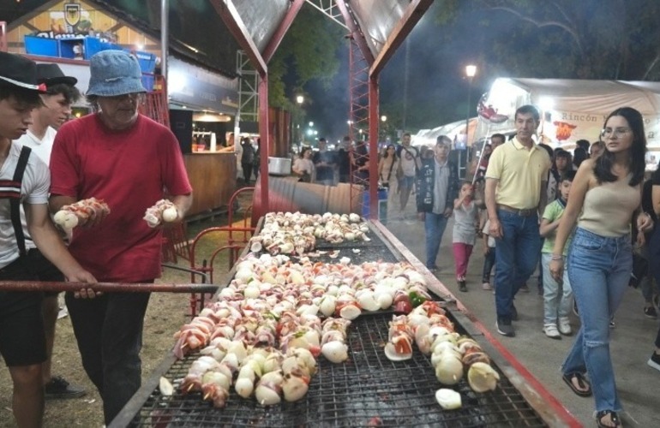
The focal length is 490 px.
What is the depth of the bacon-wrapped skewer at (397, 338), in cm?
259.8
